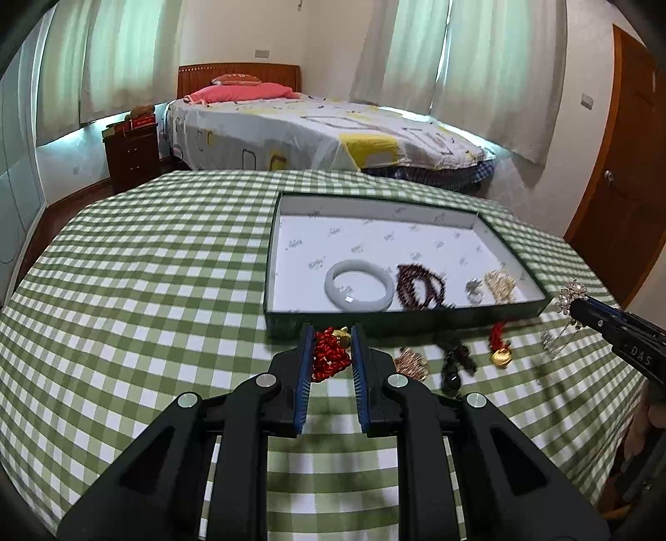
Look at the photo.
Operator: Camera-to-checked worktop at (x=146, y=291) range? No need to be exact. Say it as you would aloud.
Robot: Twenty-one centimetres
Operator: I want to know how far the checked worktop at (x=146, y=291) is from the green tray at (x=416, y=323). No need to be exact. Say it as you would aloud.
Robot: Twenty-six centimetres
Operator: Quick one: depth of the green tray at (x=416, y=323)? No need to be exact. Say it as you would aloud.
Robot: Twenty-one centimetres
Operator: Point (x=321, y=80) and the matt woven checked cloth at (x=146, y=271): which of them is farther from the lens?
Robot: Point (x=321, y=80)
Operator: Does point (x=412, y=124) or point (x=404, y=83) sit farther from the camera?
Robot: Point (x=404, y=83)
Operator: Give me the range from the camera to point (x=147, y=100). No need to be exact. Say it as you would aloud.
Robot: One hundred thirty-four centimetres
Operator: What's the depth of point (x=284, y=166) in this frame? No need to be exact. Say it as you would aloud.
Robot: Sixty-nine centimetres
